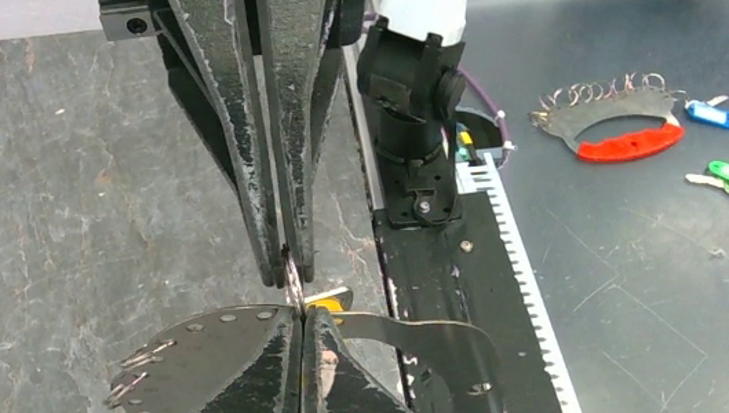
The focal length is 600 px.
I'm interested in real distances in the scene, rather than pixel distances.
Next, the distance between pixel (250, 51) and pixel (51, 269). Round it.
Approx. 19 in.
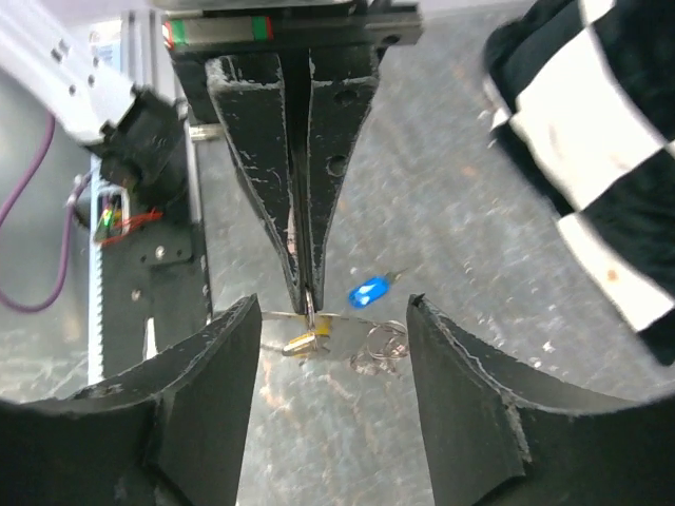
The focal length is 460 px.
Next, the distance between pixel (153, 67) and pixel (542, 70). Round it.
Approx. 20 in.
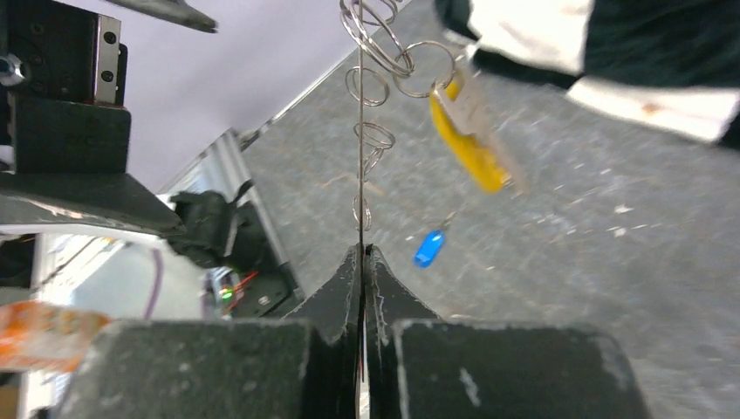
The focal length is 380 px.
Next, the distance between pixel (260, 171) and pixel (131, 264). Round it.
Approx. 13 in.
